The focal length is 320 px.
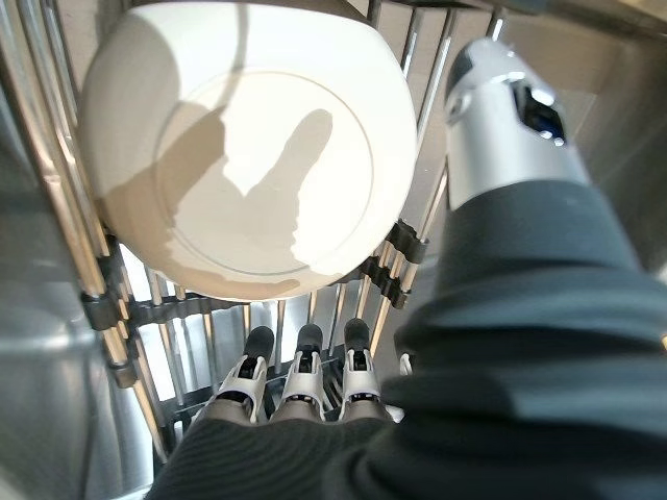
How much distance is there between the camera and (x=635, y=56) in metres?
0.458

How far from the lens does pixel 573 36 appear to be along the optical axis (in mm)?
426

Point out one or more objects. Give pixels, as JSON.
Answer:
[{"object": "plate", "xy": [244, 157]}]

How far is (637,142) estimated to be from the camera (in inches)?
18.79

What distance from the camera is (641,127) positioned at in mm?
470

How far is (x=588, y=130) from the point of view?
1.725 ft

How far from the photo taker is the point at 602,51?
0.452m

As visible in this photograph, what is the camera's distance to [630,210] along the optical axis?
1.642ft

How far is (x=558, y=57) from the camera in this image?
1.431ft
